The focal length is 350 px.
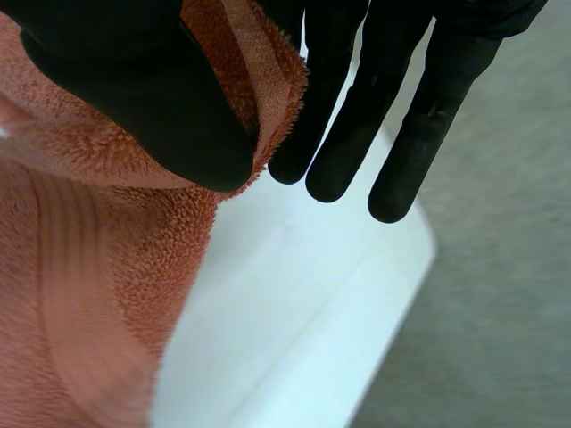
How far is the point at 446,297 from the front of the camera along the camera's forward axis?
781 millimetres

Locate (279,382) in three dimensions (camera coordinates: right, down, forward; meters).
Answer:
(-0.003, 0.176, 0.358)

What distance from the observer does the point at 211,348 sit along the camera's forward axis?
317 millimetres

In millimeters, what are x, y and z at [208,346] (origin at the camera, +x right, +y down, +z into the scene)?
(-67, 122, 315)

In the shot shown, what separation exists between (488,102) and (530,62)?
77mm

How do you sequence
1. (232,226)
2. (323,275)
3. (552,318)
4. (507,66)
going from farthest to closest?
1. (552,318)
2. (507,66)
3. (323,275)
4. (232,226)

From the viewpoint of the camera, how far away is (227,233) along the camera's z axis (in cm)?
36.3

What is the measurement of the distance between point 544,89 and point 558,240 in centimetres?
26.2

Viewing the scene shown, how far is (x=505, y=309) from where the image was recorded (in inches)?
28.12

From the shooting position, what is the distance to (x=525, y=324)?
702 millimetres

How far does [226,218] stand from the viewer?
0.368 metres

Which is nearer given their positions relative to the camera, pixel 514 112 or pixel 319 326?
pixel 319 326

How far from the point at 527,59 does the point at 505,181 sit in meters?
0.201

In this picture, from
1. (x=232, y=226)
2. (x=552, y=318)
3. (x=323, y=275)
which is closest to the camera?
(x=232, y=226)

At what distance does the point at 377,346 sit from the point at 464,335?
422 millimetres

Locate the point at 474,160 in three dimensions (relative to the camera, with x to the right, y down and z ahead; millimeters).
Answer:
(350, -93, 637)

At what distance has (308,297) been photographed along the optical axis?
420 mm

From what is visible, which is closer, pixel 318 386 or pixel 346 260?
pixel 318 386

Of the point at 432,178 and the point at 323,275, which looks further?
the point at 432,178

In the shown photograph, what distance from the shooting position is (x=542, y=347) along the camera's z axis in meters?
0.701

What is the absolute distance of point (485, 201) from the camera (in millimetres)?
655

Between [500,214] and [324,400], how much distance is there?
19.13 inches

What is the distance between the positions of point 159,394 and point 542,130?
65.2 centimetres
